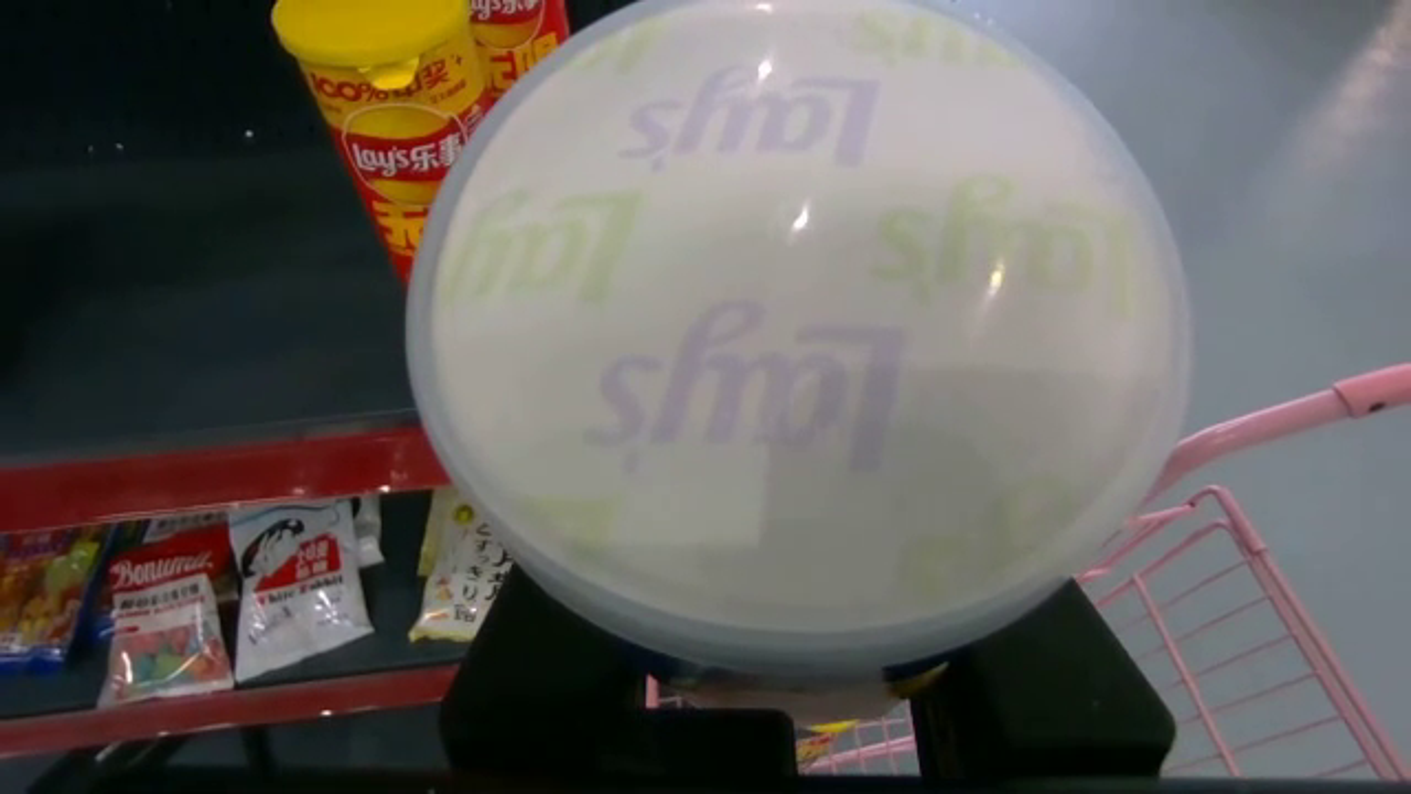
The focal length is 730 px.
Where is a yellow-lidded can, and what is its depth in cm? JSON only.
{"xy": [384, 51], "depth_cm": 24.3}
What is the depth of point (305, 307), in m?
0.465
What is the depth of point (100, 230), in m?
0.527
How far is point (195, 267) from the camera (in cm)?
49.6
